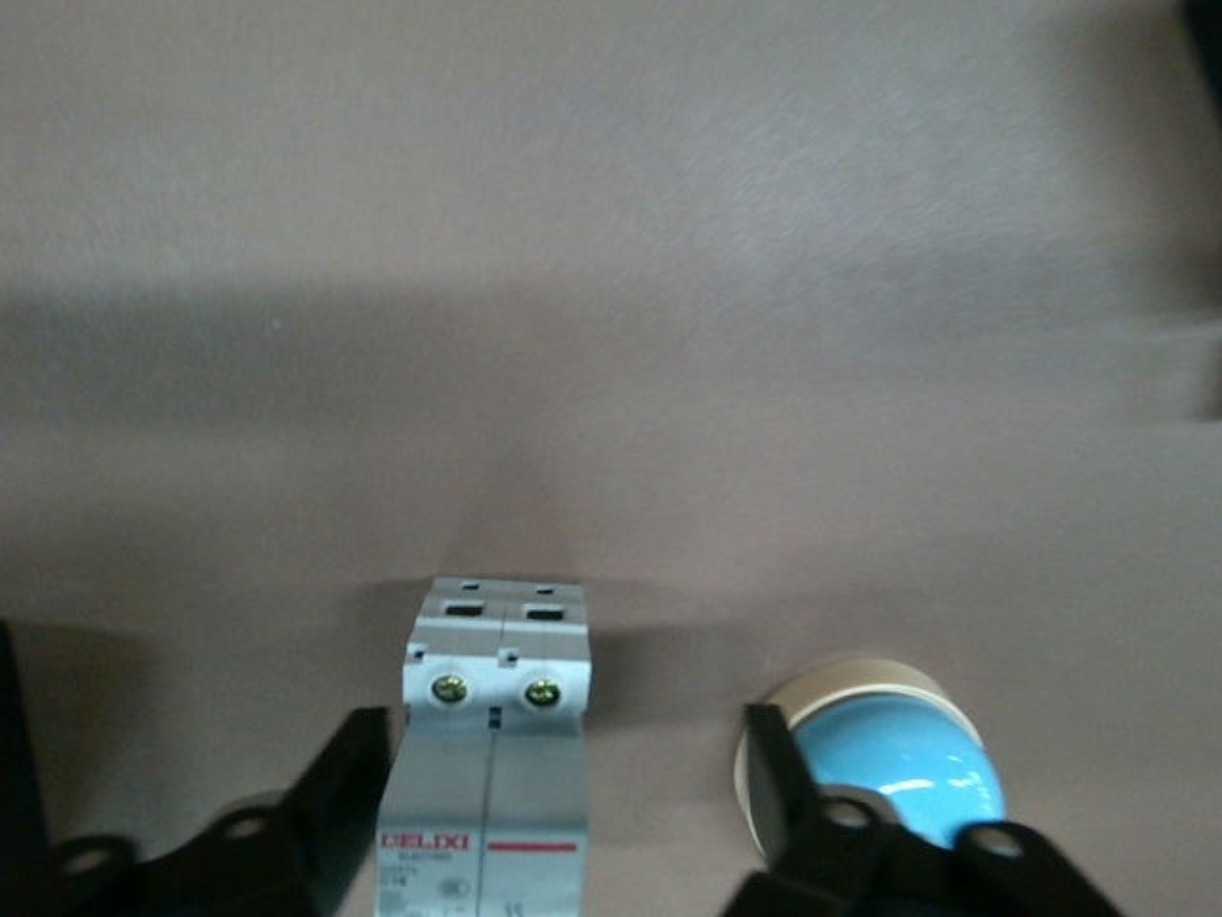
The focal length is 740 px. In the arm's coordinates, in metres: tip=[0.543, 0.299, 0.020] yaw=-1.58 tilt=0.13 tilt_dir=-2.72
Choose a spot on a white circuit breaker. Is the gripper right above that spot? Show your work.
White circuit breaker: at (489, 767)
Spot straight below the gripper: (566, 730)
Gap right in the picture ~ -0.014 m
Gap up in the picture ~ 0.011 m (measured parallel to the ground, though from here the point appears below the landing spot)
Picture right, in the arm's axes = (cos(yaw), sin(yaw)) = (cos(-1.58), sin(-1.58)) = (-0.009, -1.000)
Picture up, in the arm's axes = (-sin(yaw), cos(yaw)) = (1.000, -0.009)
Move = gap right * picture right + gap up * picture up = -0.014 * (-0.009, -1.000) + 0.011 * (1.000, -0.009) = (0.011, 0.014) m
Target = tip + move = (0.543, 0.299) + (0.011, 0.014) = (0.554, 0.313) m
Distance to move = sqrt(0.011**2 + 0.014**2) = 0.018 m
Lined up (within 0.02 m)? 0.018 < 0.02, so yes
